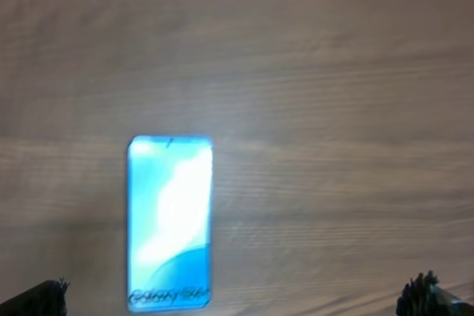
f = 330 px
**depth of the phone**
around 31.4 centimetres

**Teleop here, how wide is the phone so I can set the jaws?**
around 7.5 centimetres

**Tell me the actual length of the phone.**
around 16.2 centimetres

